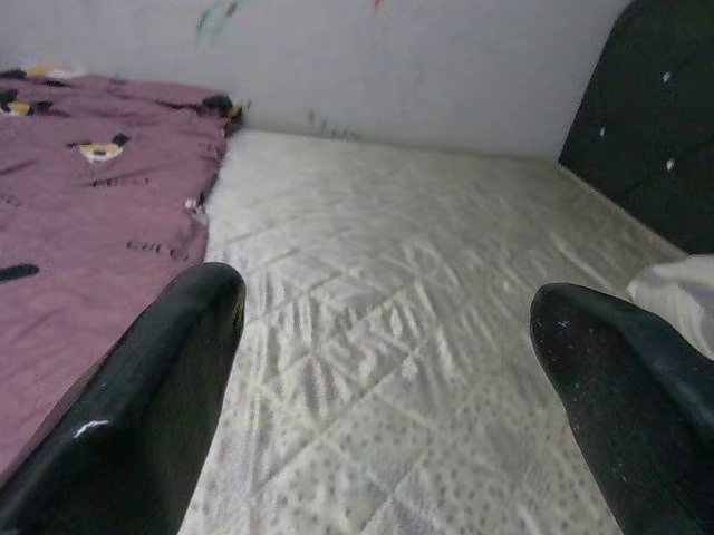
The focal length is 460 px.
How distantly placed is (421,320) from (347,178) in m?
0.55

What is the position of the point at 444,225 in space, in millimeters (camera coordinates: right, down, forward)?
(189, -92, 1009)

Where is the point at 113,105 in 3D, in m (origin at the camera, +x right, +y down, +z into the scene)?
(-0.613, -0.405, 1.128)

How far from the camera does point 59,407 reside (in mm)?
61

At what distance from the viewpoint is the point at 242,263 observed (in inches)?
29.75

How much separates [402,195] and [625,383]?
1.06m

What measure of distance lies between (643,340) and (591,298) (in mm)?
17

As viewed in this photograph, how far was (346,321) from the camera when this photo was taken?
2.222 feet

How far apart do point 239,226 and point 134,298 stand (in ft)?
0.94

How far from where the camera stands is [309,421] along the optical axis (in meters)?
0.52

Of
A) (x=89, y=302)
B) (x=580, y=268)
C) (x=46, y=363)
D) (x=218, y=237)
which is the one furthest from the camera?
(x=580, y=268)

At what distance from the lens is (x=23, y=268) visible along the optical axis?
631mm

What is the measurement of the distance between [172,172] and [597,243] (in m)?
0.97

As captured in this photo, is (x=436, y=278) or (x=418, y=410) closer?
(x=418, y=410)

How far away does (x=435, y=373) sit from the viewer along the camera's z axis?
2.015 feet

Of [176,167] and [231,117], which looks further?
[231,117]

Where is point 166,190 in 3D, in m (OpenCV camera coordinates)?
(-0.366, -0.147, 0.863)

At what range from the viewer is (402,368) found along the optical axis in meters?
0.61

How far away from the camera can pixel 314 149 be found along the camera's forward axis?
1.27 m

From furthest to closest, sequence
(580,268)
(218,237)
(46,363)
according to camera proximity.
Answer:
(580,268), (218,237), (46,363)

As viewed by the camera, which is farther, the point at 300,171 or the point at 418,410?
the point at 300,171

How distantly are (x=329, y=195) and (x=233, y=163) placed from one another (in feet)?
0.86

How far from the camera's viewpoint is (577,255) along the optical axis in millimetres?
994
